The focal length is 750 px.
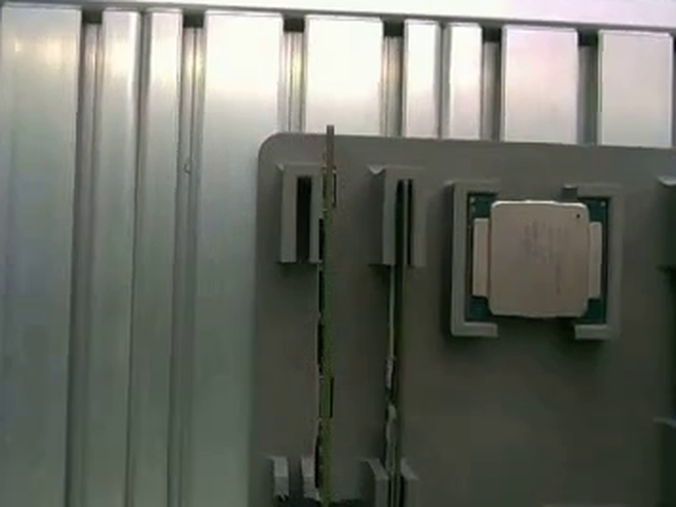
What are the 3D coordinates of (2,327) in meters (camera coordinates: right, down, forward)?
(-0.129, 0.029, 0.280)

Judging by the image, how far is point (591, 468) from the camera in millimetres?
300

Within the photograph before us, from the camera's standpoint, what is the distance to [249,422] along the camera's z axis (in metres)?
0.287

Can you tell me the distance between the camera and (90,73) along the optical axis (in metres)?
0.290

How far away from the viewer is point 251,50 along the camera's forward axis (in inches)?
11.53

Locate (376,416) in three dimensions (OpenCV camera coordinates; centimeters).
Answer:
(1.4, 6.2, 28.9)

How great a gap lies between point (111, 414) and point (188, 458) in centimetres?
3.5

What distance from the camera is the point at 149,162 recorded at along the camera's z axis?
11.34 inches

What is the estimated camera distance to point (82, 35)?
0.289m

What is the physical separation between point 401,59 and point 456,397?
13.6 cm

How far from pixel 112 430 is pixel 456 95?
189 millimetres

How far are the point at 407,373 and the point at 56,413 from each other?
136 millimetres

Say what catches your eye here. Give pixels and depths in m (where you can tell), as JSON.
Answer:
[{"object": "grey holder", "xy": [515, 433], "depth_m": 0.296}, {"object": "ram", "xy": [327, 329]}]

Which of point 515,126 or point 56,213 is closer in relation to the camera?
point 56,213

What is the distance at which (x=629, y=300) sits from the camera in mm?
302

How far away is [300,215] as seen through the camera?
0.896ft
